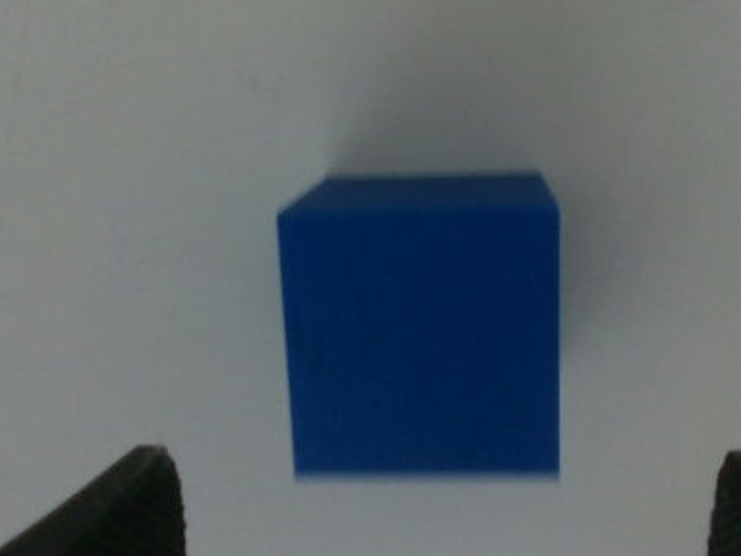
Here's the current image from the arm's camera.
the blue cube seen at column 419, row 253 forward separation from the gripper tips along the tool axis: 4 cm
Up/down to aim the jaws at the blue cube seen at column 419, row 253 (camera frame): Up
